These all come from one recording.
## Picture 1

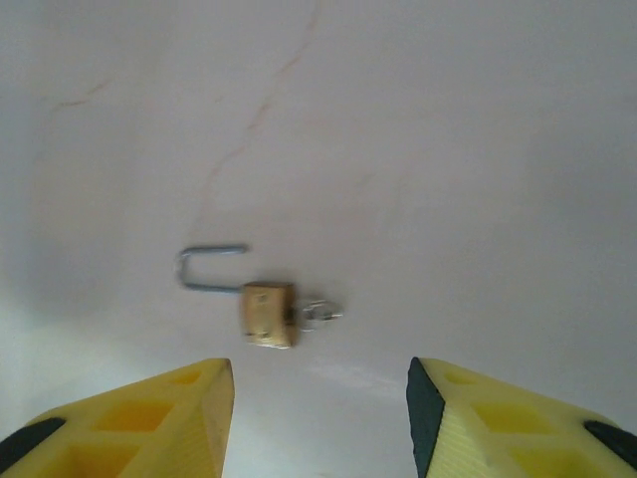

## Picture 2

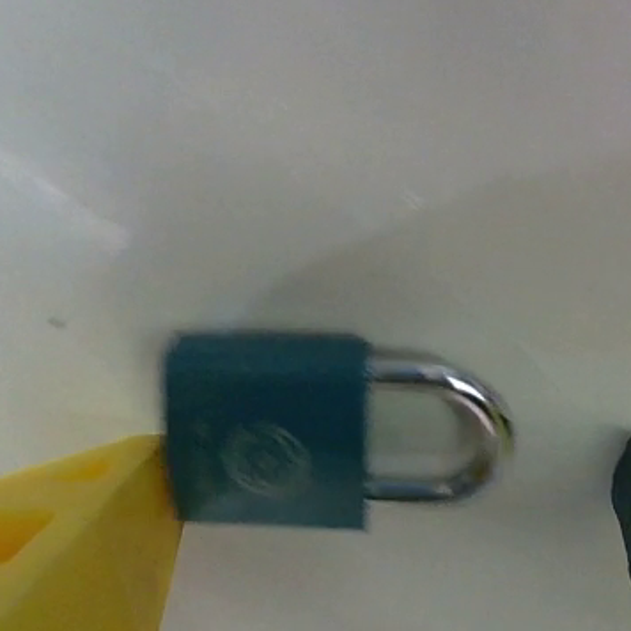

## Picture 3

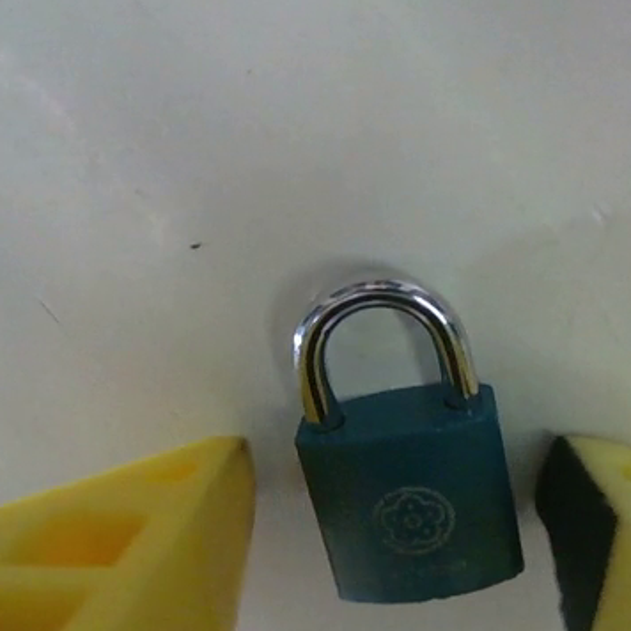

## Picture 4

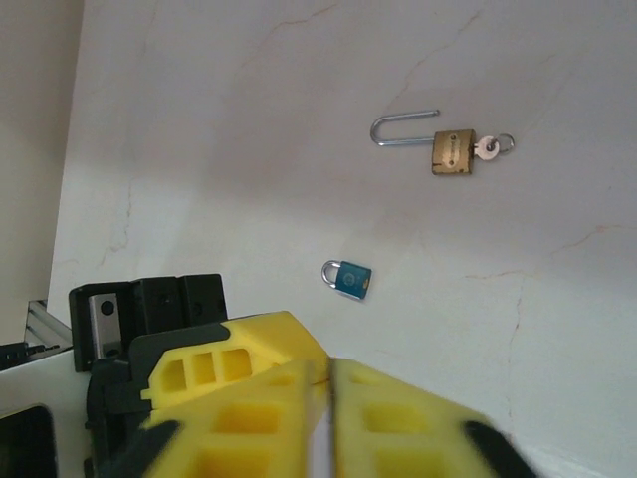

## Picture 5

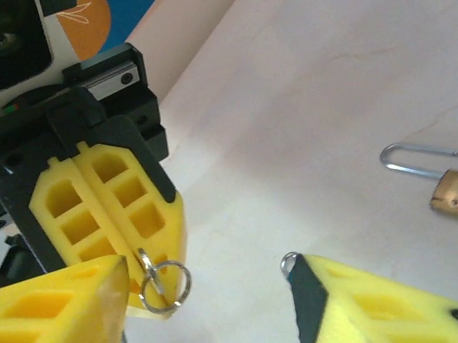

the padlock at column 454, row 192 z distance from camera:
21.2 cm.
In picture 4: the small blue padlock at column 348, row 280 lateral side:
Right.
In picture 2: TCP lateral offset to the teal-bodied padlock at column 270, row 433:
Left: 1.7 cm.
